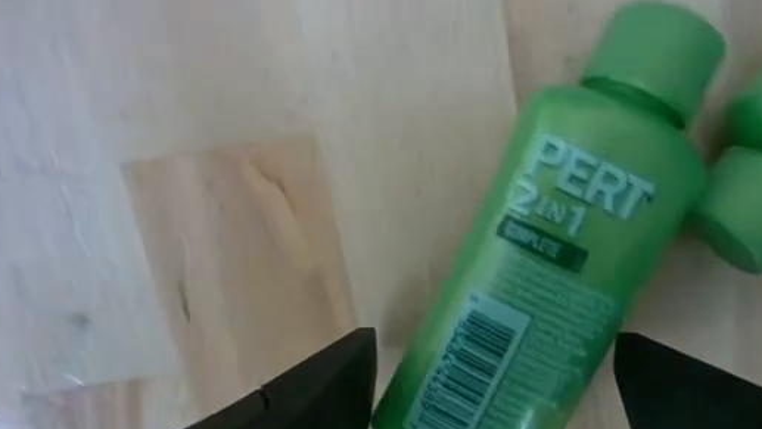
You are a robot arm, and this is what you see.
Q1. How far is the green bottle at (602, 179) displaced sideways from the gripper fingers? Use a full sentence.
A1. The off-center distance of the green bottle at (602, 179) from the gripper centerline is 1.6 cm to the right.

